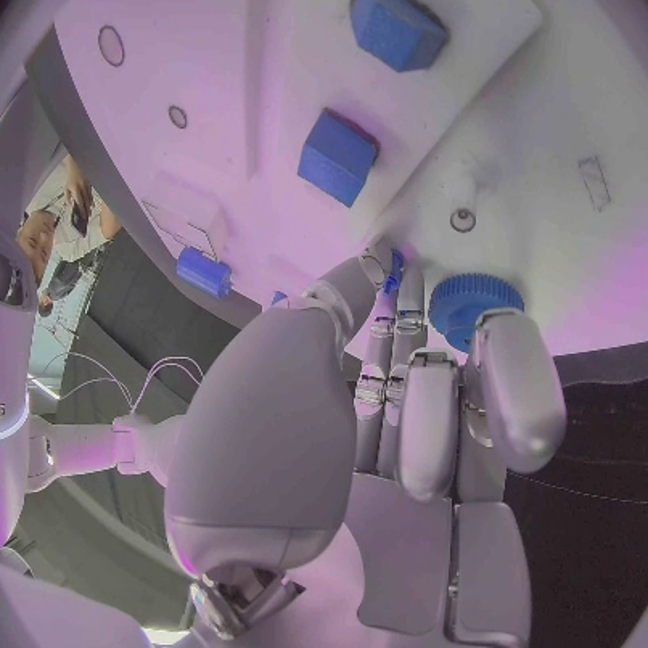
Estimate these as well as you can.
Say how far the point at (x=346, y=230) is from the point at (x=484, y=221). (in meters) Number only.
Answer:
0.070
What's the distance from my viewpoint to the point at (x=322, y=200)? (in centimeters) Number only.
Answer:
10.4
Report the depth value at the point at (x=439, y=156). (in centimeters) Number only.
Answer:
6.5
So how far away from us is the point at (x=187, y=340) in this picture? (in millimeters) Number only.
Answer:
1128
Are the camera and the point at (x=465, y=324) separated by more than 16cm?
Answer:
No
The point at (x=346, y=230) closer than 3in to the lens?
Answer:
No
